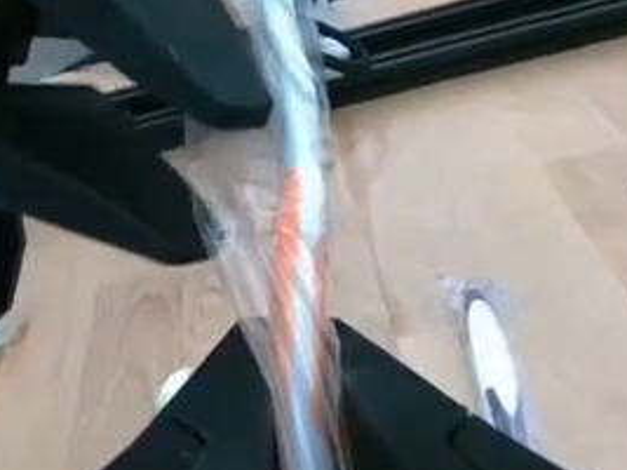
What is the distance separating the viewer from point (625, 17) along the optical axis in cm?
48.4

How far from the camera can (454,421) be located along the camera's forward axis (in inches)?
2.95

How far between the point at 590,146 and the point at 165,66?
34.1cm

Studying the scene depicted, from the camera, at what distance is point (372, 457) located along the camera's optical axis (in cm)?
7.4

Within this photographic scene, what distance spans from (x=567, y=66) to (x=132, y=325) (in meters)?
0.301

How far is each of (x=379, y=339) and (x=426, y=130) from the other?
0.547ft

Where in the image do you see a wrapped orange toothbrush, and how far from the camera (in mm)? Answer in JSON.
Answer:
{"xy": [278, 193], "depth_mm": 101}

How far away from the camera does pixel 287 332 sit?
0.301 feet

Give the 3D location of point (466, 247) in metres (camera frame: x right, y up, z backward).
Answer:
(0.068, -0.006, -0.359)

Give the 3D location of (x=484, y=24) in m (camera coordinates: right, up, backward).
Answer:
(0.111, 0.139, -0.518)

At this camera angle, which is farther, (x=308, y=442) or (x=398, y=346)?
(x=398, y=346)

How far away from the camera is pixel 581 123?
1.387 ft

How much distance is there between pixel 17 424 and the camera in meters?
0.321

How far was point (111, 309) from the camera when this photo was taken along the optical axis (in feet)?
1.226

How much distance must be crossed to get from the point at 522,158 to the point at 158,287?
199mm

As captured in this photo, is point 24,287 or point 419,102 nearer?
point 24,287

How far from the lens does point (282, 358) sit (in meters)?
0.088

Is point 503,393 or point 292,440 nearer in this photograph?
point 292,440
